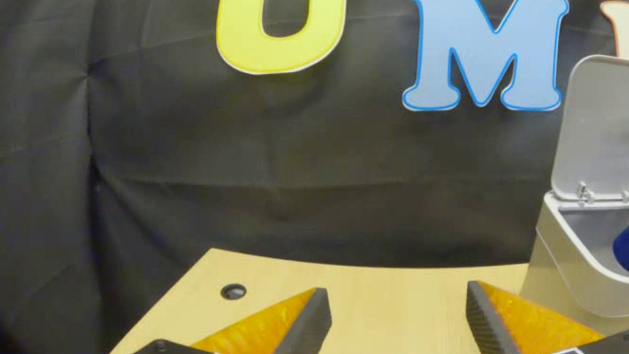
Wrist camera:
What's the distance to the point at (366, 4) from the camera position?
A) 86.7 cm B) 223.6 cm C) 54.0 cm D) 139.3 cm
C
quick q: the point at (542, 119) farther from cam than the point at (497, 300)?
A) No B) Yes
B
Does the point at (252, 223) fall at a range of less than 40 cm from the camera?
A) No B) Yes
A
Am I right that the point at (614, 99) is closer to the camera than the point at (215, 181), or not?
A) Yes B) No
A
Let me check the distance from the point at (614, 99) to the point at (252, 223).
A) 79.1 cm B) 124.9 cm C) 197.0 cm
A
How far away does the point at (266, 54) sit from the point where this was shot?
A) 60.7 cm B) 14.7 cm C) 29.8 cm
A
